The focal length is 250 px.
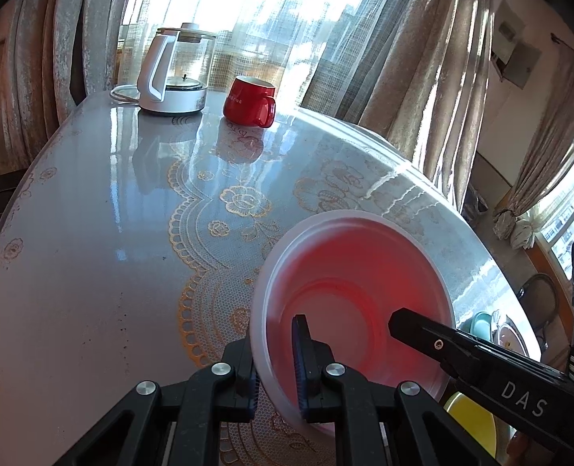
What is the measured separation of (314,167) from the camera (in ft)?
1.294

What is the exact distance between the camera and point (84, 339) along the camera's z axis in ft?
0.352

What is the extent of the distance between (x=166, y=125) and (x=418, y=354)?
1.414 ft

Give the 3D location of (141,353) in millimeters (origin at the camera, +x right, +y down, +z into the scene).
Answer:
(-92, 74, 121)

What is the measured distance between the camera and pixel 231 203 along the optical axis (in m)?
0.254

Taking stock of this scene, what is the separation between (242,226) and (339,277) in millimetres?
117

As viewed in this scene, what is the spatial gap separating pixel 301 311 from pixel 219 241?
0.342 feet

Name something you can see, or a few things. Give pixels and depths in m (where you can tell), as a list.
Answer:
- round table (98, 237): 0.163 m
- red mug (250, 102): 0.386 m
- glass kettle (174, 78)

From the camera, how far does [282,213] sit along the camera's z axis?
27.2 cm

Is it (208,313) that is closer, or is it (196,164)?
(208,313)

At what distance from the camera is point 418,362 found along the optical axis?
0.111 m

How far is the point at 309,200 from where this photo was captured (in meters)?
0.314

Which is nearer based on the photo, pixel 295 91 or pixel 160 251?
pixel 160 251

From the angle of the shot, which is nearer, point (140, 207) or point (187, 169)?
point (140, 207)

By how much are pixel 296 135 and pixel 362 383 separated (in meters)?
0.487

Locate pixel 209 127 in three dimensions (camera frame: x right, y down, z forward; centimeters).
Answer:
(-12.9, -18.2, 37.6)

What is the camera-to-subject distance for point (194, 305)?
0.161m

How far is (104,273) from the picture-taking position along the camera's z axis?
0.479 feet
